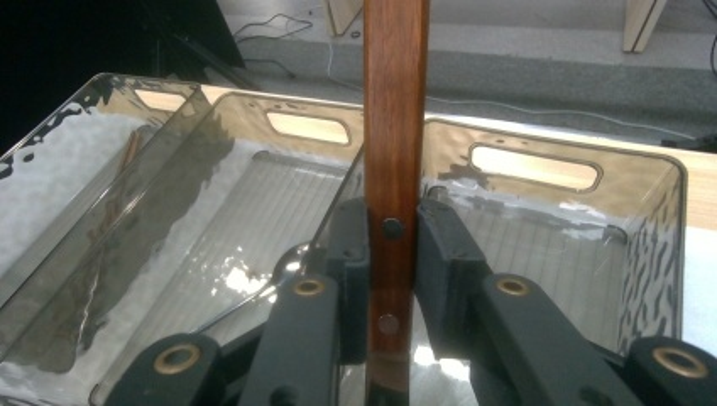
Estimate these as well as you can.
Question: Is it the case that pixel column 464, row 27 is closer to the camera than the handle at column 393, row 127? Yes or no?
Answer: no

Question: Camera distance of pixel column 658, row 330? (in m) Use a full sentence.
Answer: Pixel column 658, row 330 has a depth from the camera of 0.174 meters.

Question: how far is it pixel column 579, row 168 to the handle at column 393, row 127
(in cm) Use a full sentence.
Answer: Measured point to point, pixel column 579, row 168 and the handle at column 393, row 127 are 21.4 centimeters apart.

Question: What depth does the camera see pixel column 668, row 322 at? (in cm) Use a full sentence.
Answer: From the viewpoint of this photo, pixel column 668, row 322 is 16.7 centimeters away.

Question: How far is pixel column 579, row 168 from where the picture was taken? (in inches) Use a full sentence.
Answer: Measured from the camera, pixel column 579, row 168 is 9.6 inches away.

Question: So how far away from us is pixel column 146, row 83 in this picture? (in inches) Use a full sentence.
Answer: Pixel column 146, row 83 is at a depth of 14.9 inches.

